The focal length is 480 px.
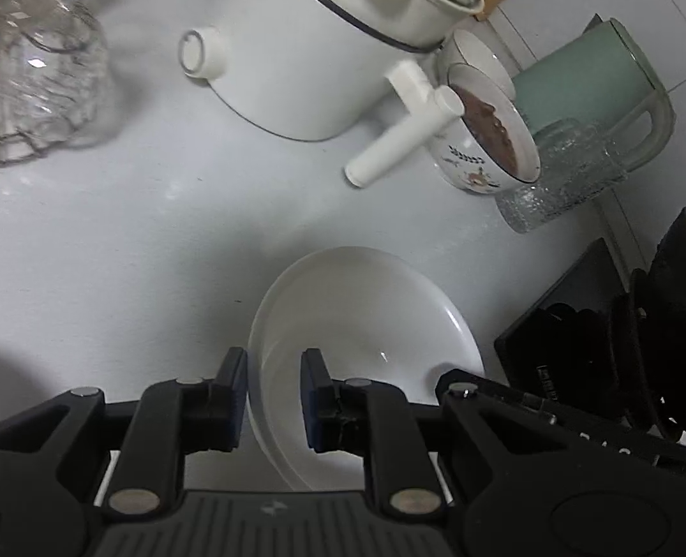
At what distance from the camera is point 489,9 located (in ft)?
2.66

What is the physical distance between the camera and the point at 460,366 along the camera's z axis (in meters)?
0.21

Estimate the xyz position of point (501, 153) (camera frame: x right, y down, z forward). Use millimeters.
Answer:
(183, -137, 510)

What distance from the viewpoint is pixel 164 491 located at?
62 millimetres

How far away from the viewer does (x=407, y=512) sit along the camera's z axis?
6.2cm

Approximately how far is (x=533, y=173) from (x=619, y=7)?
499 millimetres

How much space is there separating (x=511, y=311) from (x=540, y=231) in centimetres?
17.3

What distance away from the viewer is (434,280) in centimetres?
43.2

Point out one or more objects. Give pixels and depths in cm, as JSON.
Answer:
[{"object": "wide white shallow ceramic bowl", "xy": [360, 339], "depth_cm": 21.3}, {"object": "white stone-look countertop", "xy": [34, 231], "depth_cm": 23.5}, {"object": "long white handle", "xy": [402, 138], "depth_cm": 33.4}]

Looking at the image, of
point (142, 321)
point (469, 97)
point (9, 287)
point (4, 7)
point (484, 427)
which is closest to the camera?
point (484, 427)

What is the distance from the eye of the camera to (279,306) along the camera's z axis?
0.601ft

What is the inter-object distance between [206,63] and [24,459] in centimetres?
31.4

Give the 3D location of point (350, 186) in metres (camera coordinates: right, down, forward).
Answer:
(0.007, -0.079, 0.408)

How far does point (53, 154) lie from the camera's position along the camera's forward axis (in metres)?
0.26

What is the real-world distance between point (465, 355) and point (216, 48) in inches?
10.41

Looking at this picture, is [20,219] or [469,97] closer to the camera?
[20,219]

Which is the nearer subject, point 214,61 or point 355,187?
point 214,61

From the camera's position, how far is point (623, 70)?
19.43 inches
